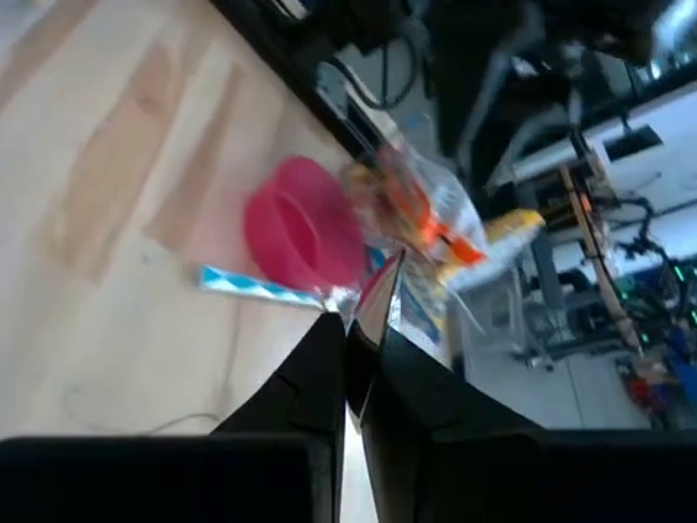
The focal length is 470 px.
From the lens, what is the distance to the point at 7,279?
217 millimetres

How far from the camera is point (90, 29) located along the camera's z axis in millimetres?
312

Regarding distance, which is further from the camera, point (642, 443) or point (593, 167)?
point (593, 167)

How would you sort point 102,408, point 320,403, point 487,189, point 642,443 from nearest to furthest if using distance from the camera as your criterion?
point 642,443, point 320,403, point 102,408, point 487,189

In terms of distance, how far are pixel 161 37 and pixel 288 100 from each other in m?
0.162

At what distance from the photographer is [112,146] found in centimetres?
29.5

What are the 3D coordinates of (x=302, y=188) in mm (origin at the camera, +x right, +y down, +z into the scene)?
(-43, -67, 435)

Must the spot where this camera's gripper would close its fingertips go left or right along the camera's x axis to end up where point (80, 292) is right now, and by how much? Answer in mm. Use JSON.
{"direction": "left", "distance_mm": 147}

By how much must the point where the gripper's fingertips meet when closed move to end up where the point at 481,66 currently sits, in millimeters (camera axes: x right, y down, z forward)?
(67, -121, 144)

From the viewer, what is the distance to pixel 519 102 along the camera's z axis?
32.1 cm

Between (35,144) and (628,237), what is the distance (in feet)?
13.652

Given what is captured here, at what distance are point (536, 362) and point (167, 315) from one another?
388.5 cm

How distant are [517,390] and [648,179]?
1919mm

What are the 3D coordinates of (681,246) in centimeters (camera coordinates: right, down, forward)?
(249.9, -11.4, 373.2)

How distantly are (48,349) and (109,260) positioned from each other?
2.48 inches

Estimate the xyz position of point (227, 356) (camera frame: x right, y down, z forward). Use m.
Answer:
(-0.083, 0.065, 0.318)

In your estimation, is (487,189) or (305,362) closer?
(305,362)

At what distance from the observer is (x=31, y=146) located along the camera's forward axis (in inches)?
9.81

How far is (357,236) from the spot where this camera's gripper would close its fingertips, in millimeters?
332

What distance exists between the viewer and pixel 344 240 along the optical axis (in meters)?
0.440

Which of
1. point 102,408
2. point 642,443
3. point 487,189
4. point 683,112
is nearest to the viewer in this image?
point 642,443

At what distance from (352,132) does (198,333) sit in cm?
34.5

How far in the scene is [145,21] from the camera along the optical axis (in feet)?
1.189

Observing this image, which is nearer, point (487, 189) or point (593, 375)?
point (487, 189)

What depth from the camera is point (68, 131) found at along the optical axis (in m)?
0.272

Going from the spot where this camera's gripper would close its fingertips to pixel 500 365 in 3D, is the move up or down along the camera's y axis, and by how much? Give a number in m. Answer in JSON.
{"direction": "down", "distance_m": 0.702}

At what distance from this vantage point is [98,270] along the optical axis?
259 millimetres
